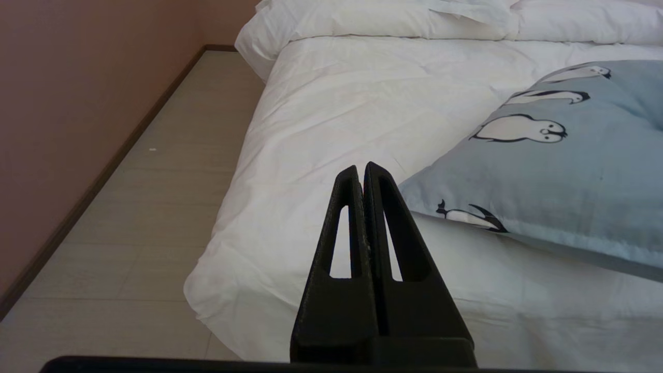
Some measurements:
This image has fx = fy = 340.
Find out if the point at (526, 293) is farther than 0.7 m from the camera
(Y/N)
N.
Of the point at (110, 25) and the penguin pillow at (569, 166), which lies nearer to the camera?
penguin pillow at (569, 166)
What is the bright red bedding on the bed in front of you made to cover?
The bedding on the bed is white, not red, and it covers the mattress.
Work out whether the point at (504, 276) or the point at (450, 41) is the more distant one.
point at (450, 41)
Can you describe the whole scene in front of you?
I'm looking at a bed covered in white bedding, with a blue-grey pillow printed with penguins lying on the right. To the left of the bed is a strip of pale floor running alongside a pinkish wall with a dark baseboard. My black gripper fingers reach up from the bottom of the view.
distance camera the point at (301, 257)
(Unit: meters)
0.422
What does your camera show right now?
My black gripper is in front of a bed with white bedding and a printed pillow on it.
